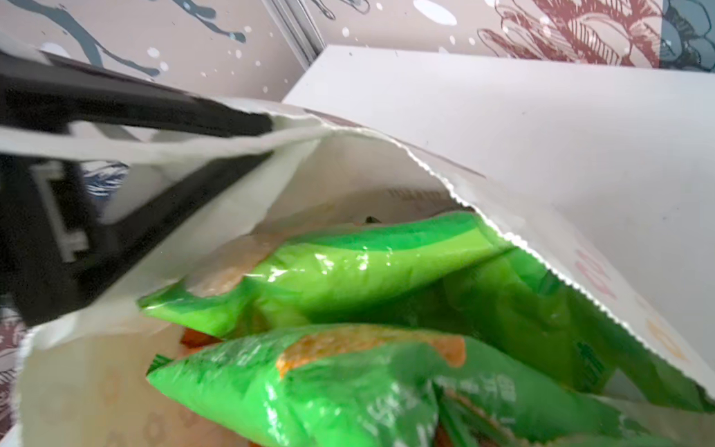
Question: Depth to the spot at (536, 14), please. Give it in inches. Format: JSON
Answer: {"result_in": 20.5}

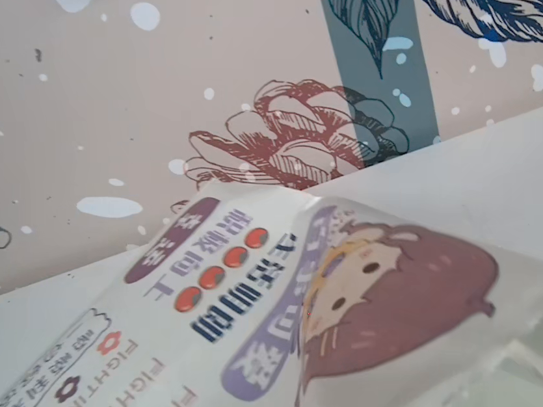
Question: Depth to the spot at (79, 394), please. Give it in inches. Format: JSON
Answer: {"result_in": 7.7}

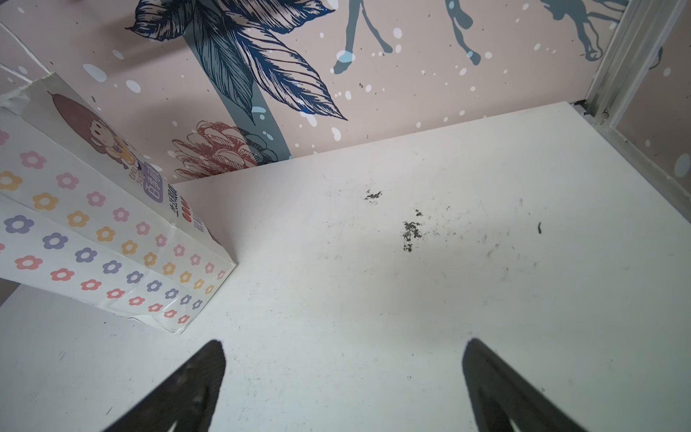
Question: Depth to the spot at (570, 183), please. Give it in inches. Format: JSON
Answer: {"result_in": 12.5}

